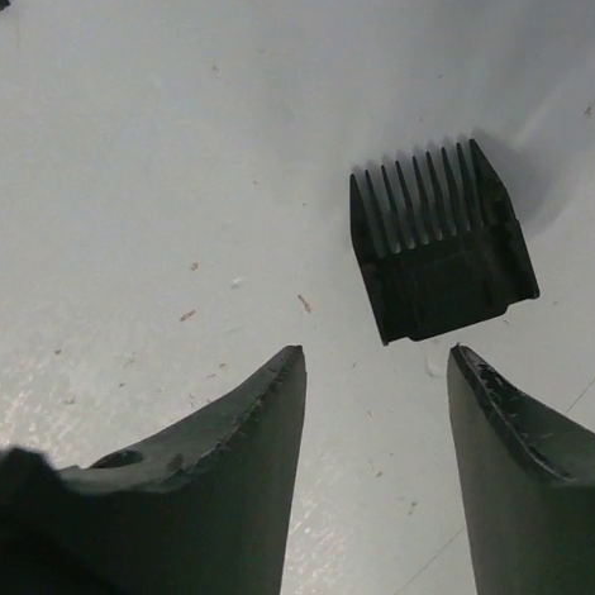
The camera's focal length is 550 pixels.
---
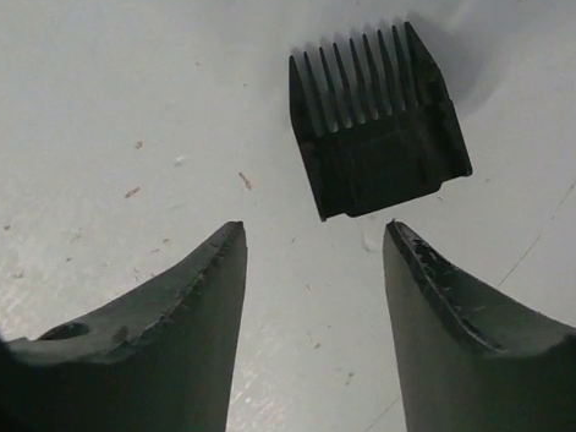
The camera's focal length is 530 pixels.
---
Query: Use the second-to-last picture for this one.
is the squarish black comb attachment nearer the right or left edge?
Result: Right
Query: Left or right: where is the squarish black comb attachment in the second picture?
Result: Right
